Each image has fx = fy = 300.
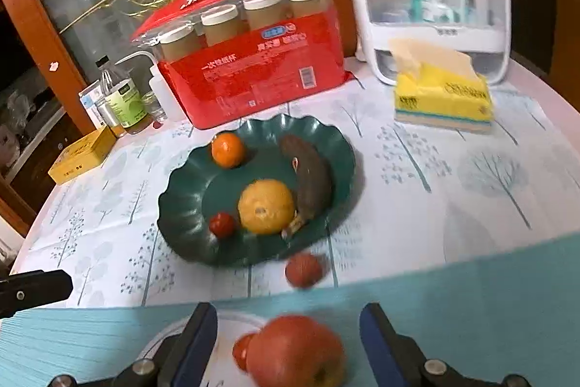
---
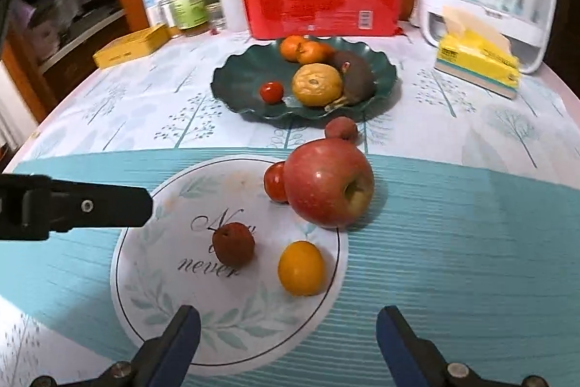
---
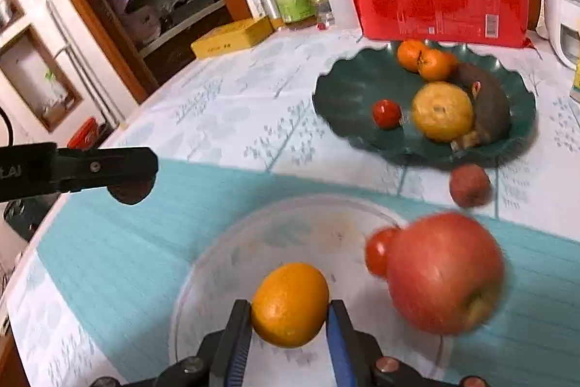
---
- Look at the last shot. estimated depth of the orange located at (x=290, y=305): 10.3 centimeters
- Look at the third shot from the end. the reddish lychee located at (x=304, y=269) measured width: 3.1 centimeters
